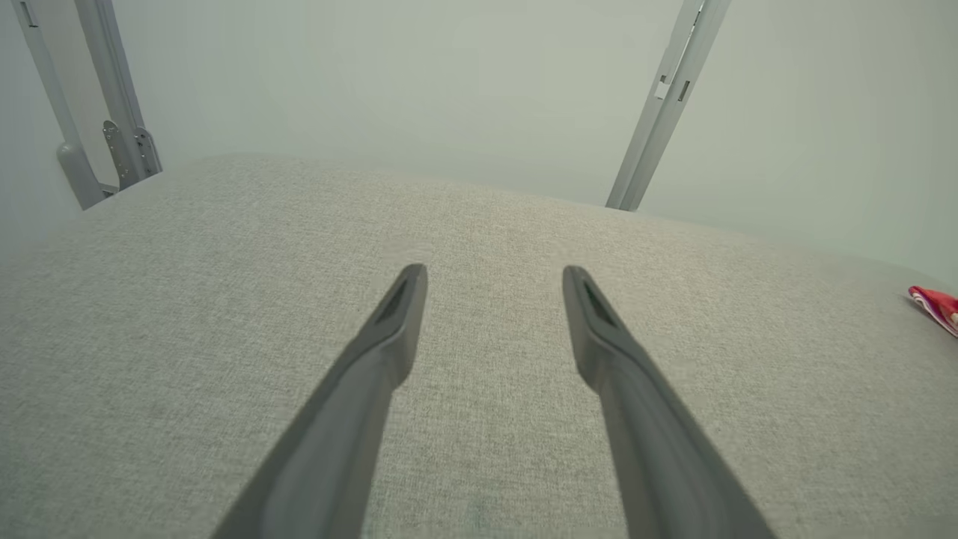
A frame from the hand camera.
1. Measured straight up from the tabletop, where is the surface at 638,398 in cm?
It's 12.5 cm up.
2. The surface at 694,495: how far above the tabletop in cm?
Its height is 12.7 cm.
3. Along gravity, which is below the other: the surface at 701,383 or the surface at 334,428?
It's the surface at 701,383.
